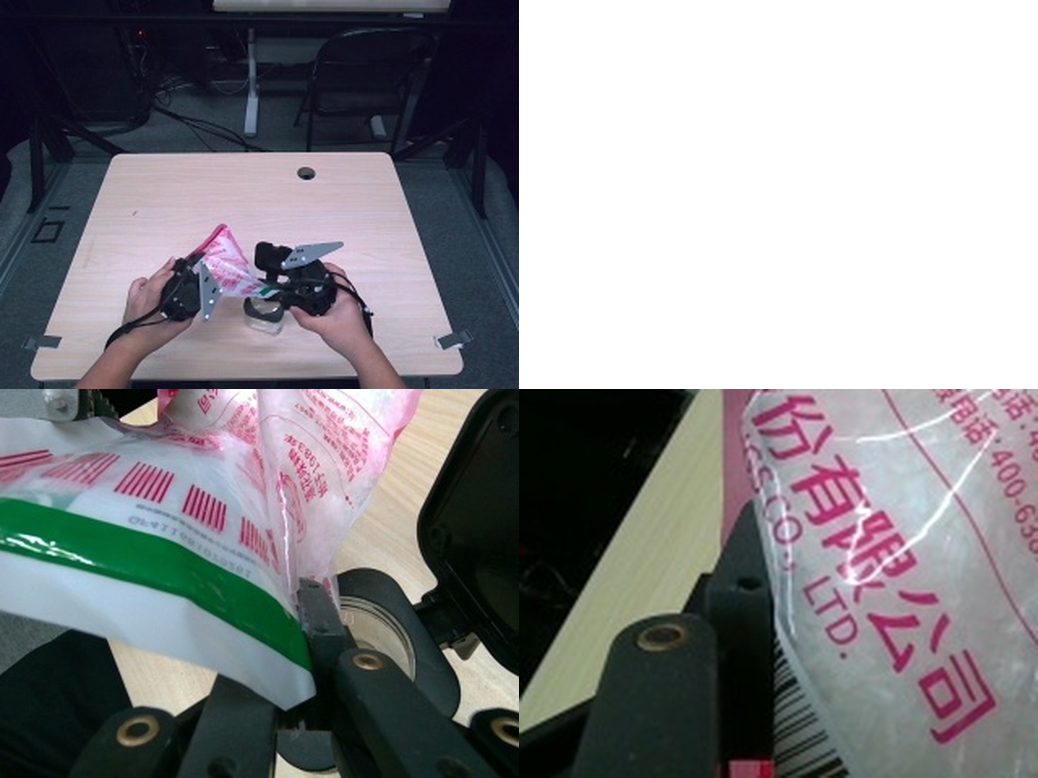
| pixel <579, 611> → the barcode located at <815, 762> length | 46.7 centimetres |
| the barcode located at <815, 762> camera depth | 8.3 centimetres |
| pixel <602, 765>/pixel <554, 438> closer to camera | pixel <602, 765> |
